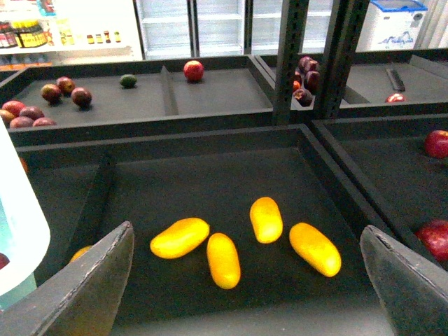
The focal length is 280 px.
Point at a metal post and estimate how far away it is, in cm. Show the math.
Pixel: (348, 12)
Edge pixels: (323, 54), (352, 61)
Size in the image = √((352 - 323)² + (61 - 54)²) = 30 px
Physical size ≈ 8.2 cm
Distance from the camera = focal length × physical size / size in the image = 280 × 8.2 / 30 = 76.5 cm
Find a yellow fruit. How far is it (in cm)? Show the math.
Pixel: (311, 245)
Edge pixels: (292, 227), (339, 270)
Size in the image = √((339 - 292)² + (270 - 227)²) = 64 px
Physical size ≈ 11.8 cm
Distance from the camera = focal length × physical size / size in the image = 280 × 11.8 / 64 = 51.6 cm
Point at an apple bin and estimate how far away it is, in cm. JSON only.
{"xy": [24, 227], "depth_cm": 21.7}
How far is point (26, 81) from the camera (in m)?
1.409
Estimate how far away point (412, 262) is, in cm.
7.7
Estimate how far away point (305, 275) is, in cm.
53.0
